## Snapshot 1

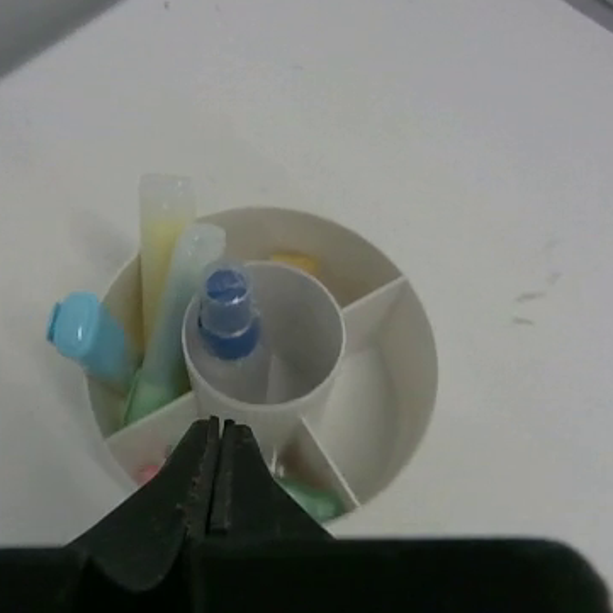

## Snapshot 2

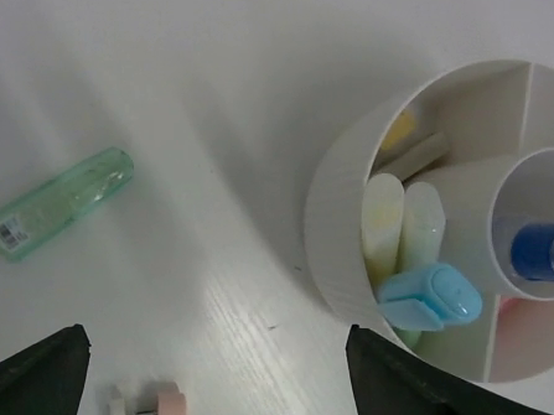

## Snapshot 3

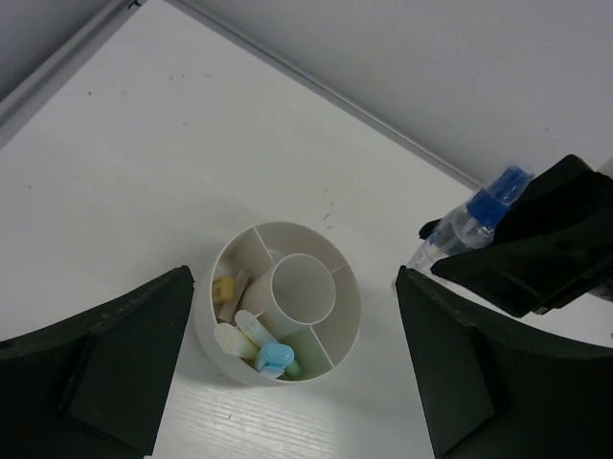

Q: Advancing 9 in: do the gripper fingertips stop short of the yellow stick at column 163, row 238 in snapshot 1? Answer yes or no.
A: No.
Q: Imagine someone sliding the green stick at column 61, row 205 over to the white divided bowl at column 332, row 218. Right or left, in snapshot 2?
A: Right.
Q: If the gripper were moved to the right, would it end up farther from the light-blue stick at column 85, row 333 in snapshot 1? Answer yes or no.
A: Yes.
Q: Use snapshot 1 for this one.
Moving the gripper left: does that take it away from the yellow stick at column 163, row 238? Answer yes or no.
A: No.
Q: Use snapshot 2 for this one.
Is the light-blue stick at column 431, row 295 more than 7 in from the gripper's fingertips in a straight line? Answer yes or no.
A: No.
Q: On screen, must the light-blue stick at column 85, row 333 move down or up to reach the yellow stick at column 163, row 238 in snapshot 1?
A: Up.
